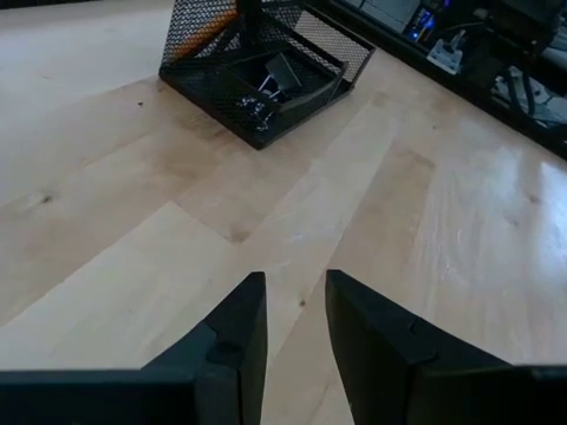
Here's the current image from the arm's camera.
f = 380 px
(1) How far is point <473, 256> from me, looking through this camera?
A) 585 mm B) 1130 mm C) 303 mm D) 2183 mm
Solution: C
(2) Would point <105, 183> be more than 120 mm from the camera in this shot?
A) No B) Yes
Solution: B
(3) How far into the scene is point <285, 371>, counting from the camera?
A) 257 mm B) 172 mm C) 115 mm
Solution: B
